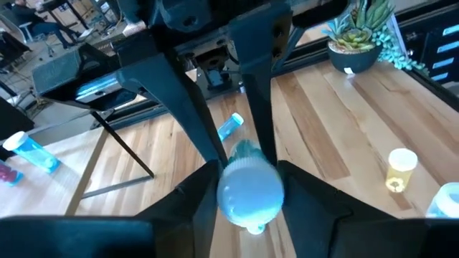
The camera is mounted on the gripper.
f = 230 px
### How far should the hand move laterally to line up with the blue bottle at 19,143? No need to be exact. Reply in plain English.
28 cm left or so.

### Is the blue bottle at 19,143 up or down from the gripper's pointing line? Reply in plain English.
The gripper should go down.

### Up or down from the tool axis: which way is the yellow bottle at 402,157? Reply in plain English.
Shift down.

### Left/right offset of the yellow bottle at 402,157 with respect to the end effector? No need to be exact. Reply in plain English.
Maybe 19 cm right.

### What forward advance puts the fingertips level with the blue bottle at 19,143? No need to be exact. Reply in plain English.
17 cm or so.

